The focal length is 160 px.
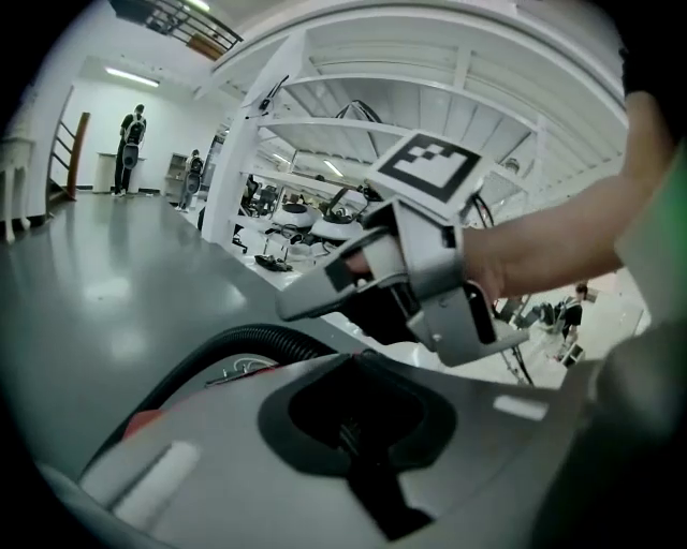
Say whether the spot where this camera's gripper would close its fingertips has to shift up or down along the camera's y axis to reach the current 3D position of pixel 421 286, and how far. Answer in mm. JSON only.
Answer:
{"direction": "up", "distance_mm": 45}

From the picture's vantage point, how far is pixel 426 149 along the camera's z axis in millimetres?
102

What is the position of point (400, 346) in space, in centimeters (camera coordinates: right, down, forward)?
(39.9, 54.9, 111.7)

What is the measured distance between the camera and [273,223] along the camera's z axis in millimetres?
1050

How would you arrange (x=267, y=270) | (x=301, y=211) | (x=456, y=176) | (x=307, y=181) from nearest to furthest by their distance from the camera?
(x=456, y=176) < (x=307, y=181) < (x=301, y=211) < (x=267, y=270)

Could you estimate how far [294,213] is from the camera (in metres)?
1.032

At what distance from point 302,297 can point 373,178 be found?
106mm

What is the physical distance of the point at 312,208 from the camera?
1.188 meters

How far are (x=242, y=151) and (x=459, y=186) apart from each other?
5.315 ft

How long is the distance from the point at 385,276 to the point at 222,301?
899 millimetres

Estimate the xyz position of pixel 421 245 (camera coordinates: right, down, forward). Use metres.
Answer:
(0.047, -0.018, 0.097)

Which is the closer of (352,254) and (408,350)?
(352,254)

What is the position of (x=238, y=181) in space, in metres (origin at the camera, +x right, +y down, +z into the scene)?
(-0.935, -0.796, 1.130)

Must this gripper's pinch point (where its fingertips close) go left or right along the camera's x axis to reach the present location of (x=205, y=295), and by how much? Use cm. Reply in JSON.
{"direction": "left", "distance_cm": 74.2}

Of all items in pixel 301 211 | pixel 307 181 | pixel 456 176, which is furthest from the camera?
pixel 301 211

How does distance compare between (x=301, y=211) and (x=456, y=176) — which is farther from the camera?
(x=301, y=211)

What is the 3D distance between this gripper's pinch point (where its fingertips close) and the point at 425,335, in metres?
0.051

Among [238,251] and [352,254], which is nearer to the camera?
[352,254]

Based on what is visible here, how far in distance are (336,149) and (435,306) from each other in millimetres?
1553

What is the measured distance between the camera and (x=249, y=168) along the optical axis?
1.033 metres

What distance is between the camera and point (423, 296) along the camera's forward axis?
10.6 cm

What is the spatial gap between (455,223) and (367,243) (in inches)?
2.39

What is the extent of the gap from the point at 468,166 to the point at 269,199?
16.557 feet

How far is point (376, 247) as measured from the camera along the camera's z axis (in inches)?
4.53

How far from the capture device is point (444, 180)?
0.094 m

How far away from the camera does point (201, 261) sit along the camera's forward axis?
90.5cm

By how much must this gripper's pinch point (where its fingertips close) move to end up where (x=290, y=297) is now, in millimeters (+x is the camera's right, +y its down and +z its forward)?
(-55, -34, 19)
